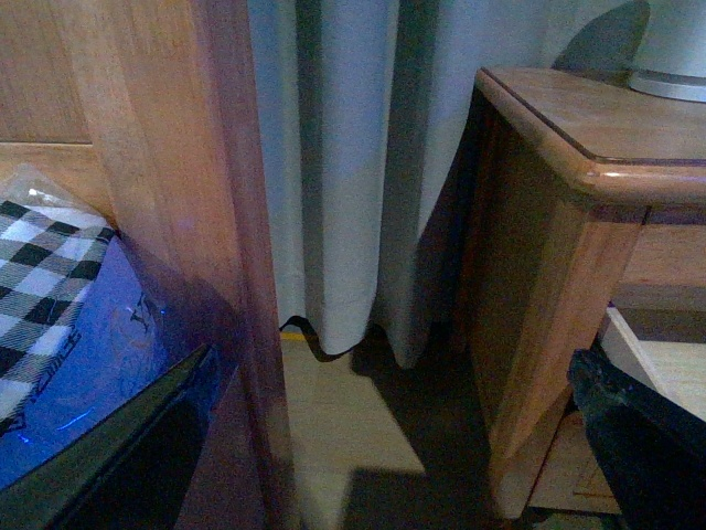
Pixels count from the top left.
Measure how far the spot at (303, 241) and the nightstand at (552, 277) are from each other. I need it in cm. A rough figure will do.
about 47 centimetres
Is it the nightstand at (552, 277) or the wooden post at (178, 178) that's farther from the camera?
the nightstand
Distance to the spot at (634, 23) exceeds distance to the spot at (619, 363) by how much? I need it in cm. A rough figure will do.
about 26 centimetres
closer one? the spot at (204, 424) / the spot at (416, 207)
the spot at (204, 424)
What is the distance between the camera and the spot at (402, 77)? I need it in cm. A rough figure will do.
about 62 centimetres
